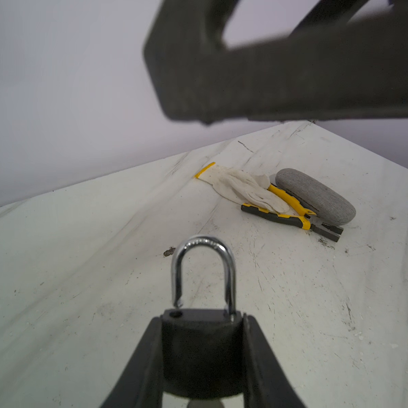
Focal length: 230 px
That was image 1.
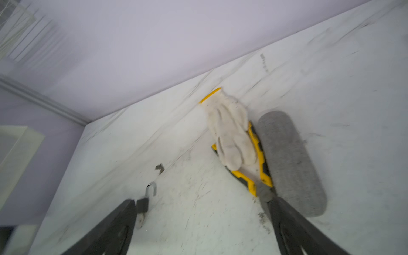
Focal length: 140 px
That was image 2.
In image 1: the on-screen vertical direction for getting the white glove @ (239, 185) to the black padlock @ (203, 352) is down
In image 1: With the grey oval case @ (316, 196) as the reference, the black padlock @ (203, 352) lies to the left in the picture.
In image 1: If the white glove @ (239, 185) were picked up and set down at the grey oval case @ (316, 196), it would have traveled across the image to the right.
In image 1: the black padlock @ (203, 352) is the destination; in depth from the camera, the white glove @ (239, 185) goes closer
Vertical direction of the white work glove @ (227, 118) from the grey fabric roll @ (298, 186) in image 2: up
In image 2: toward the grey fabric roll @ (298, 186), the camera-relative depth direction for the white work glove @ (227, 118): closer
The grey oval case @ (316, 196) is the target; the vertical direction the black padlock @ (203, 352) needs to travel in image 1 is up.
